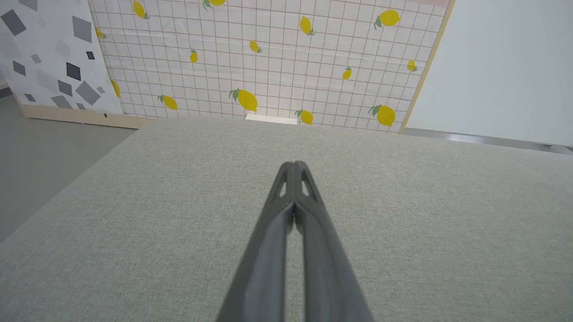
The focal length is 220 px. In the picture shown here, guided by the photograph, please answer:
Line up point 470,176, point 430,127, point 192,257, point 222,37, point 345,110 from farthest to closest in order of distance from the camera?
point 430,127 → point 345,110 → point 222,37 → point 470,176 → point 192,257

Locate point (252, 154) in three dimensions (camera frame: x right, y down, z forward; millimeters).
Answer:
(-48, 2, 335)

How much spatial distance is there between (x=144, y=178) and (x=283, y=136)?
219 mm

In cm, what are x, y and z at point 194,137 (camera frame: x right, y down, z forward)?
(-15.2, -2.5, 37.2)

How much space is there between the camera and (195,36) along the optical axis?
2.650ft

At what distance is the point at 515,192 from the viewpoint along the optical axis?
0.299 m

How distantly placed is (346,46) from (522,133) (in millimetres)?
1178

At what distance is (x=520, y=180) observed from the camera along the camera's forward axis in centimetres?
32.9

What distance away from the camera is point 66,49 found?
0.846 metres

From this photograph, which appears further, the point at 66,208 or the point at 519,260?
the point at 66,208

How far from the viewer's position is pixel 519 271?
198 millimetres

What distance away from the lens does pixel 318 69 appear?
33.54 inches

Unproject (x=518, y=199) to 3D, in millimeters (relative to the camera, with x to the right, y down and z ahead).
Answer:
(324, 65, 286)

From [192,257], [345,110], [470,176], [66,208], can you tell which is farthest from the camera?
[345,110]

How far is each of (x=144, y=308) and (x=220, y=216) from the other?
0.317ft

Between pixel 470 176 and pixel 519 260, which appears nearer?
pixel 519 260

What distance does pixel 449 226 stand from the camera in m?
0.237

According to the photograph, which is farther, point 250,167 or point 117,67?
point 117,67

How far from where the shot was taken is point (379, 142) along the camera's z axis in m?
0.391

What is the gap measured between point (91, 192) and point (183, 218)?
0.133 m

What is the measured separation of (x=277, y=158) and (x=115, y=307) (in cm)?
23.3

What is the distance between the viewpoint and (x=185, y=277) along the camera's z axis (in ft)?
0.597

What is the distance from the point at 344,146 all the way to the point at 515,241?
23.5 centimetres
